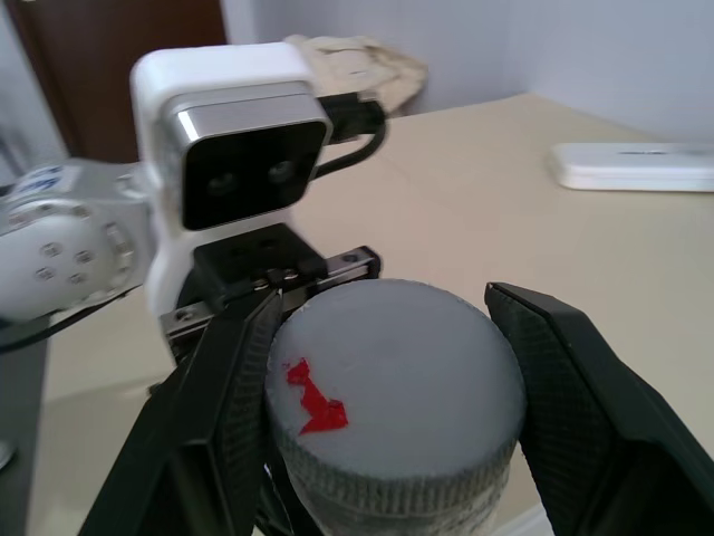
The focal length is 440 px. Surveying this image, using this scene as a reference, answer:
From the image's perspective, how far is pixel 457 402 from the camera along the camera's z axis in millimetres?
73

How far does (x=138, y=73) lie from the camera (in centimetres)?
11.0

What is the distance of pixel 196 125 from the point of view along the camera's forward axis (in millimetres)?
104

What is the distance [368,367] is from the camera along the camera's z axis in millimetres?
80

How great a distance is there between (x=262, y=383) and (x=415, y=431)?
2.7 cm

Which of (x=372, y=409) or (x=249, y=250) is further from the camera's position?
(x=249, y=250)

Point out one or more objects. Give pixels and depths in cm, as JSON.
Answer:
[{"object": "grey ribbed lid", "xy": [391, 370], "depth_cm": 7.9}]

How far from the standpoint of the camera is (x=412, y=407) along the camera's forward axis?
0.07 metres

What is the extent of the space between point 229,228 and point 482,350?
0.330ft

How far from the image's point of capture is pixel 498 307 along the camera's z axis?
9.4cm

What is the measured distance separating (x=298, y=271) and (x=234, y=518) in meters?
0.09

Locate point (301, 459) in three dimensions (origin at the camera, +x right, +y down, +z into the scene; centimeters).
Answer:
(-0.7, 3.1, 7.0)

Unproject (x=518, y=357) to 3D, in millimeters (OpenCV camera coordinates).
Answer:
(32, 18, 83)

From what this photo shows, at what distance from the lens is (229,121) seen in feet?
0.35

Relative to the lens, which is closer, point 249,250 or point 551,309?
point 551,309

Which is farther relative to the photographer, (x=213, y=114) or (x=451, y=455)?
(x=213, y=114)

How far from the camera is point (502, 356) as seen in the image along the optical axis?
8.0 cm

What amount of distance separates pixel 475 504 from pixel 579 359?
2.9cm
